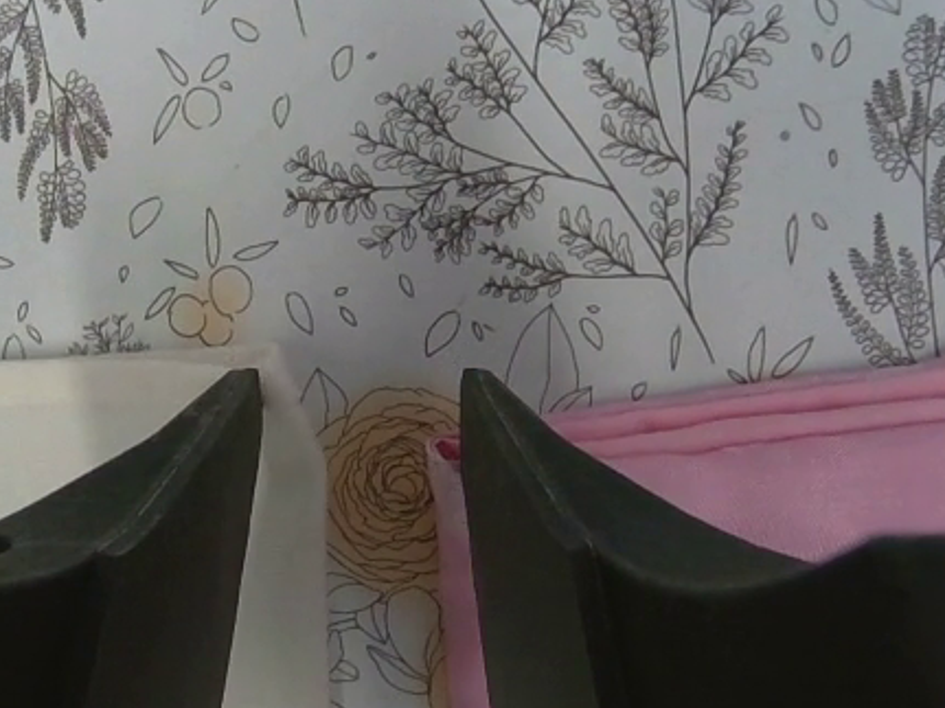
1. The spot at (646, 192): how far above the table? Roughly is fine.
approximately 0 inches
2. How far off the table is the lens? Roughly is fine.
approximately 7 inches
